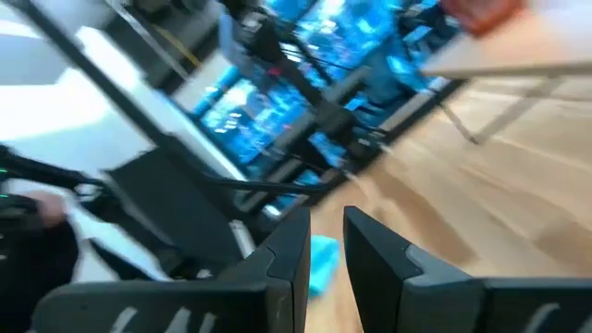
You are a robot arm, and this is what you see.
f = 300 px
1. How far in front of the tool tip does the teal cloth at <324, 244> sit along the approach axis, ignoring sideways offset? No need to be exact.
0.35 m or so.
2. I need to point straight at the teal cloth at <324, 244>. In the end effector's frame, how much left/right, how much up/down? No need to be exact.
Go 0.03 m right and 0.25 m down.
